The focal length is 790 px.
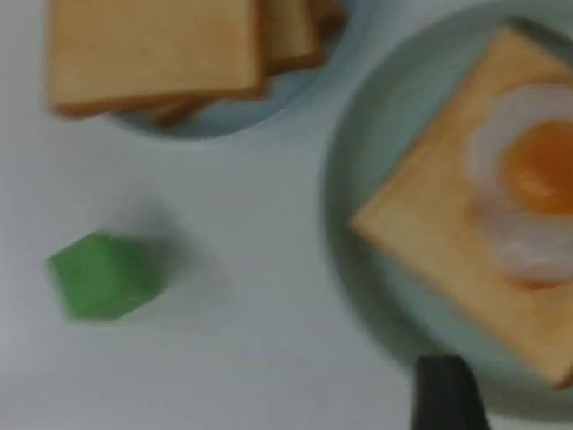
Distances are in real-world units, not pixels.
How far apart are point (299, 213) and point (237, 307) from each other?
0.190 ft

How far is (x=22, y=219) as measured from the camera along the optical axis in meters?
0.459

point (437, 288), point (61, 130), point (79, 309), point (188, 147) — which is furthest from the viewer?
point (61, 130)

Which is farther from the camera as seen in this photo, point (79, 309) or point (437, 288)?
point (79, 309)

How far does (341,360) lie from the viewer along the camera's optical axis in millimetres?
375

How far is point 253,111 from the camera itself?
40.4 centimetres

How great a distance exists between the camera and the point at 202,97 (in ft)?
1.233

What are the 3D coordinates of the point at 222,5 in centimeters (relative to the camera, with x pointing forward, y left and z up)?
(37.2, 3.0, 9.8)

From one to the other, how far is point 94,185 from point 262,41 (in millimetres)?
139

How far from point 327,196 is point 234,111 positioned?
75 millimetres

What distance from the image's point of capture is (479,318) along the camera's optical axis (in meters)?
0.335

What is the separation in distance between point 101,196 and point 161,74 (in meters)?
0.099

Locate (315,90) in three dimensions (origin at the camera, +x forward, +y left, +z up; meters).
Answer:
(0.400, -0.015, 0.063)

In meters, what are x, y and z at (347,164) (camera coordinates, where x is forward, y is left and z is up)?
(0.379, -0.029, 0.024)

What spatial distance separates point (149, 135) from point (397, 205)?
0.143m

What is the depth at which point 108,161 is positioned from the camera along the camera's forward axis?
44.4 cm

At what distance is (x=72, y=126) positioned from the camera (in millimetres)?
458

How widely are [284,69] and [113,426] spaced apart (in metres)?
0.204

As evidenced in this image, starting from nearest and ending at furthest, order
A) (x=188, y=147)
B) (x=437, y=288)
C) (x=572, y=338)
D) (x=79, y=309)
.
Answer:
(x=572, y=338) → (x=437, y=288) → (x=79, y=309) → (x=188, y=147)

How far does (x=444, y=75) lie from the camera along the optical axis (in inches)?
14.75

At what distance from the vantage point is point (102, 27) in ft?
1.285

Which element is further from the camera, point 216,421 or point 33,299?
point 33,299

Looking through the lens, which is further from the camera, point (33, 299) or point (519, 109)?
point (33, 299)
